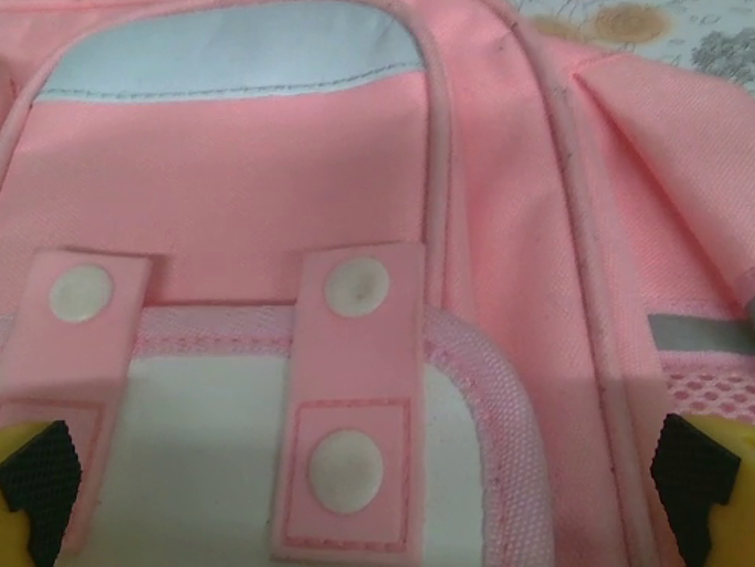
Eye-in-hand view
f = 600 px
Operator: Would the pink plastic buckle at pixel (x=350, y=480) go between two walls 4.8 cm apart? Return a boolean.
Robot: true
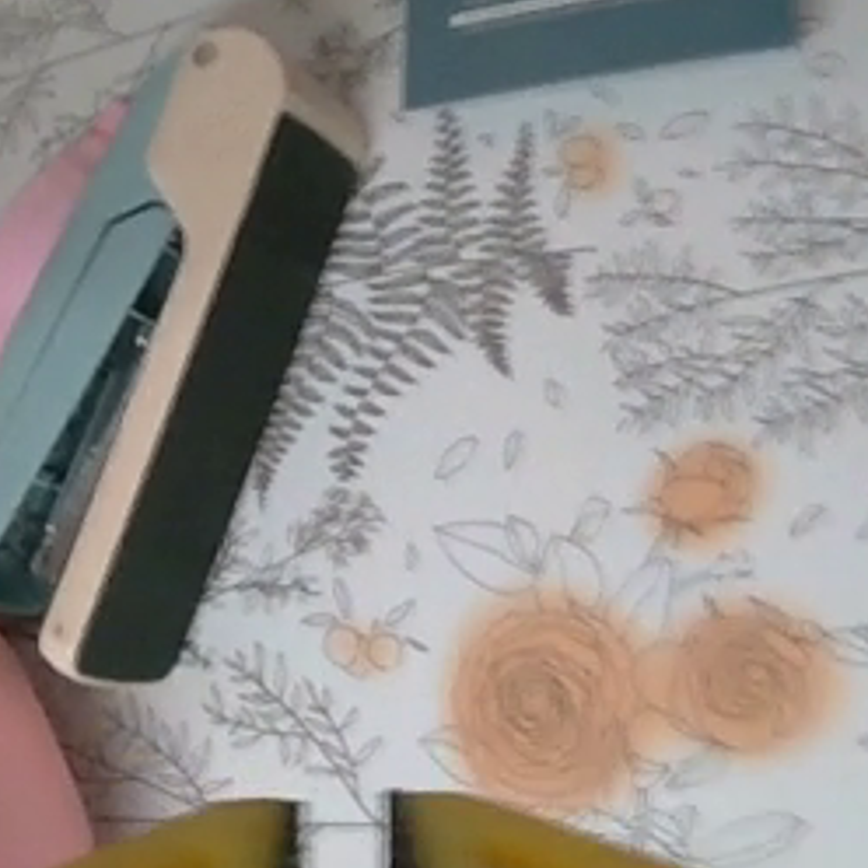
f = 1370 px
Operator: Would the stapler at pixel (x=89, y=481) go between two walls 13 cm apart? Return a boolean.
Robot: true
